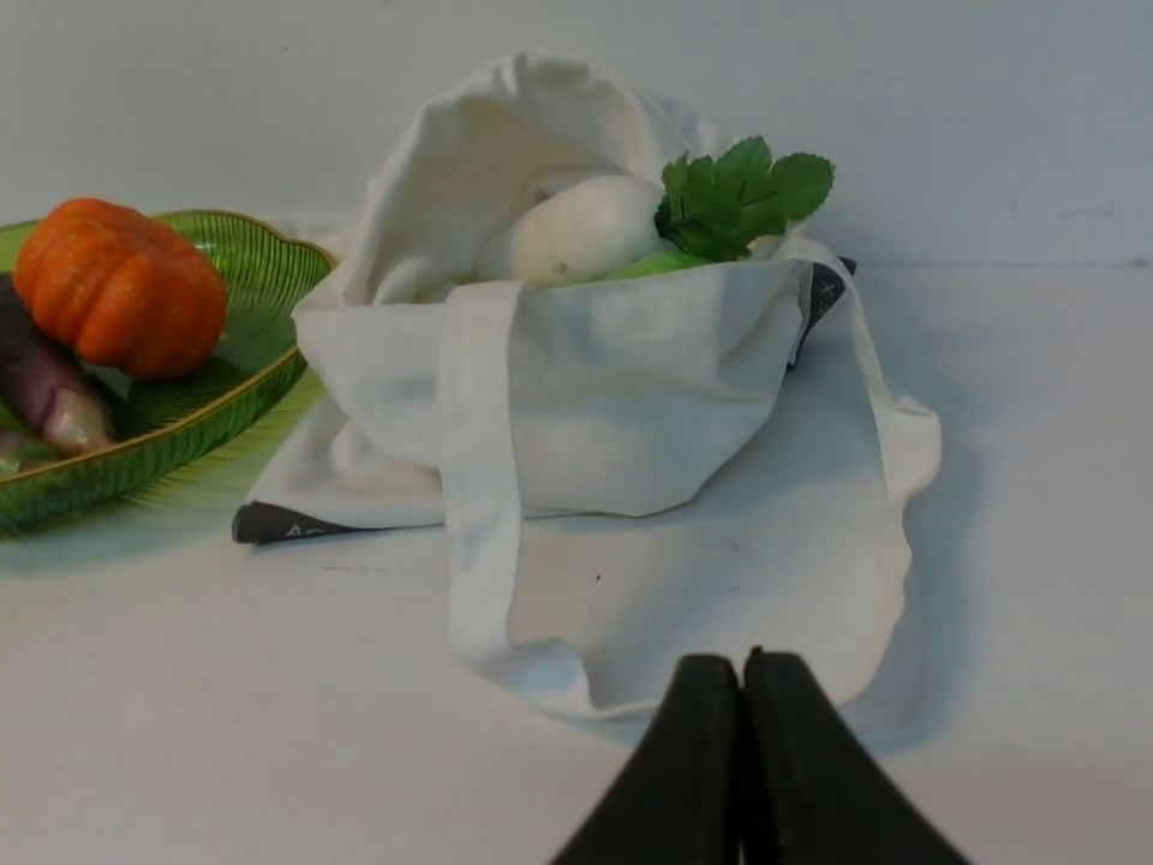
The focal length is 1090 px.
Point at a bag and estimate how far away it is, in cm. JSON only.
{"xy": [578, 404], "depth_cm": 38.1}
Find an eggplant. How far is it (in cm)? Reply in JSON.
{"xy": [28, 368], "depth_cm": 42.7}
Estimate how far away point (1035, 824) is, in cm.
28.8
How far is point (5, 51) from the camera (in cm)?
54.2
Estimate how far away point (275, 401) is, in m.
0.460
